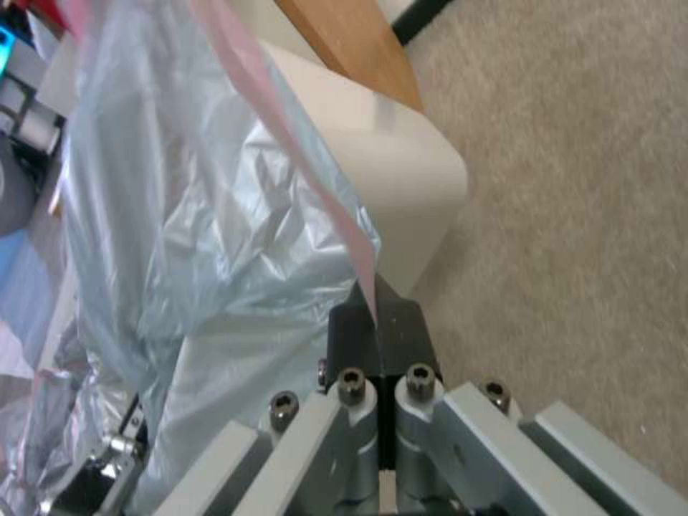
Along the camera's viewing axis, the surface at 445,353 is 534 millimetres out.
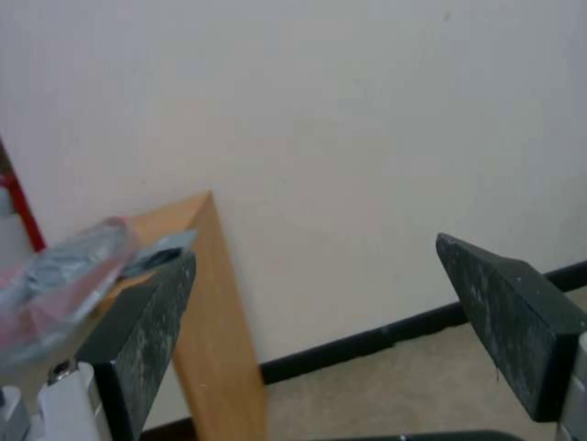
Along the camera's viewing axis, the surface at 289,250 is 770 millimetres out.
